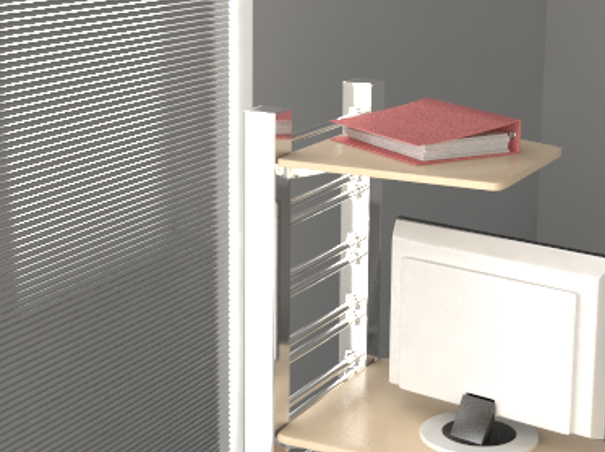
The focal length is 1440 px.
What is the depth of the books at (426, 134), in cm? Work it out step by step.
Edge pixels: (352, 139), (519, 121)
Real size: about 35.0 cm
Size in pixels = sqrt((519 - 352)^2 + (139 - 121)^2) = 168 px
Depth = focal length * real size / size in pixels = 1440 * 35.0 / 168 = 300.0 cm
